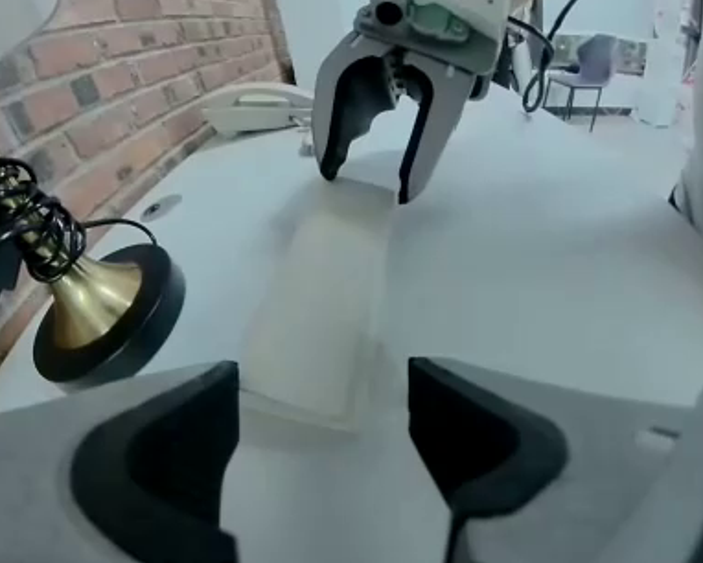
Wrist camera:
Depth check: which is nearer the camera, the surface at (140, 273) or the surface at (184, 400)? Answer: surface at (184, 400)
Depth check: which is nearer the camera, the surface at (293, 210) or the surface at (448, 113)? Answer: surface at (448, 113)
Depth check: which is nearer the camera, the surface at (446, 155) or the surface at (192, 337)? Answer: surface at (192, 337)
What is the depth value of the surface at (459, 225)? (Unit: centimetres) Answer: 19.8
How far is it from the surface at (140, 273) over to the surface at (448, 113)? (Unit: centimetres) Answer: 24.8
